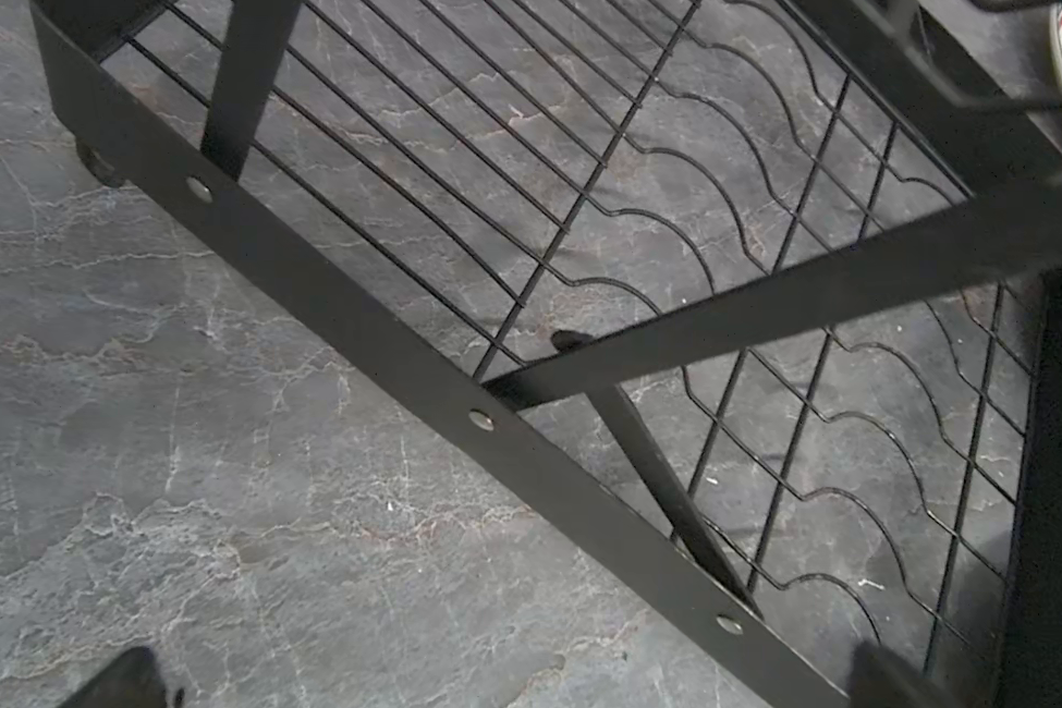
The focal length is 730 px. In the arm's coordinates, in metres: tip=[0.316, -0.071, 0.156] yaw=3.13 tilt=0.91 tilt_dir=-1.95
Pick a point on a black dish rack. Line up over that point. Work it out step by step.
Black dish rack: at (500, 40)
Going straight down, the gripper lands at: (296, 612)
Offset right in the picture ≈ 0.065 m
Offset up in the picture ≈ 0.207 m
Picture right, in the arm's axes = (cos(yaw), sin(yaw)) = (cos(3.13), sin(3.13)) = (-1.000, 0.012)
Picture up, in the arm's axes = (-sin(yaw), cos(yaw)) = (-0.012, -1.000)
Move = offset right * picture right + offset up * picture up = 0.065 * (-1.000, 0.012) + 0.207 * (-0.012, -1.000) = (-0.067, -0.206) m
New position = tip + move = (0.316, -0.071) + (-0.067, -0.206) = (0.249, -0.277) m
Length of the move = sqrt((-0.067)^2 + (-0.206)^2) = 0.217 m
Already lined up (within 0.02 m)? 0.217 >= 0.02, so no
